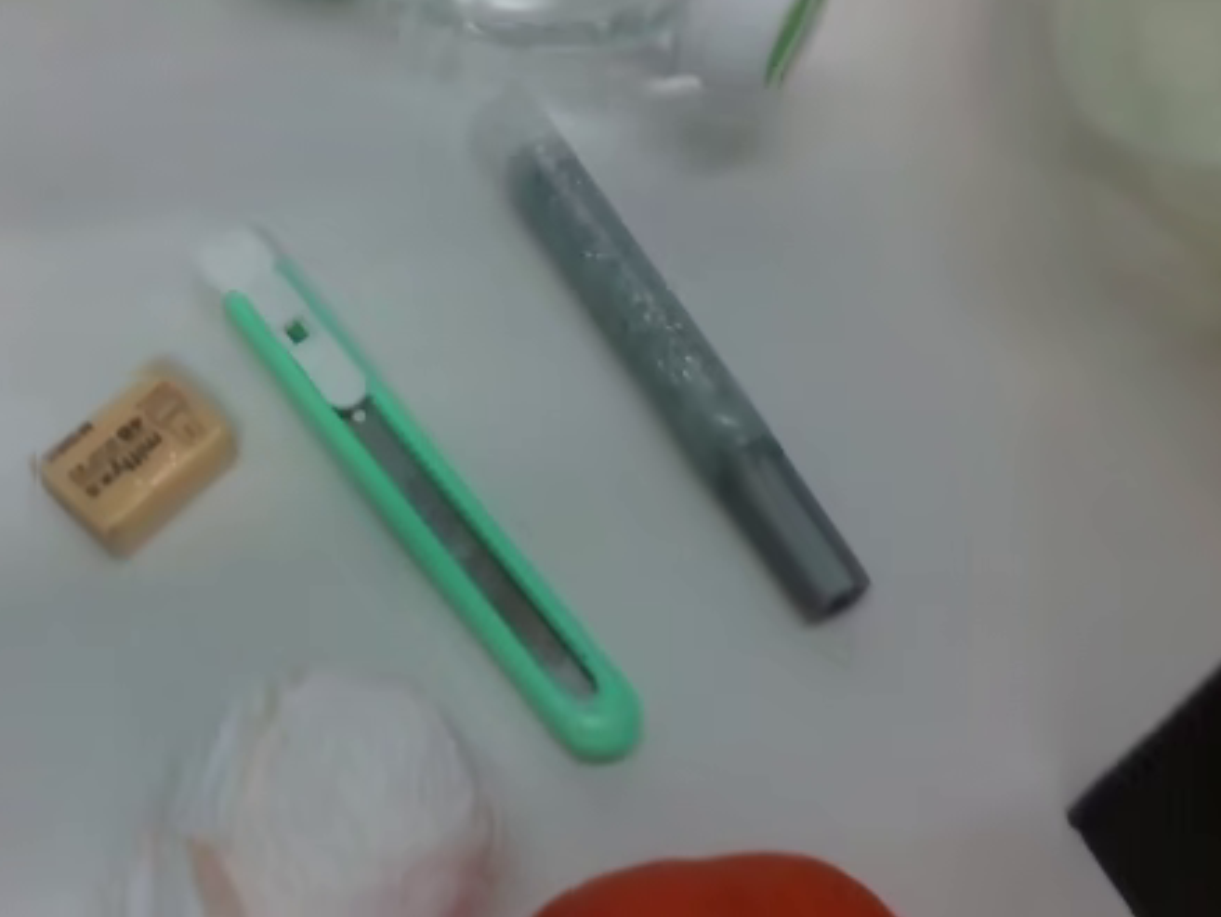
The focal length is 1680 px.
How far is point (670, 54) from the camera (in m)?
0.364
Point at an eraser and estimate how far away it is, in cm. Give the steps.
Pixel: (160, 441)
Opposite edges: (76, 515), (208, 396)
Size in the image = sqrt((208 - 76)^2 + (515 - 396)^2) = 178 px
Physical size ≈ 3.4 cm
Depth = focal length * physical size / size in the image = 1680 * 3.4 / 178 = 32.1 cm
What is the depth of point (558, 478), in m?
0.321
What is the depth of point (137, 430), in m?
0.315
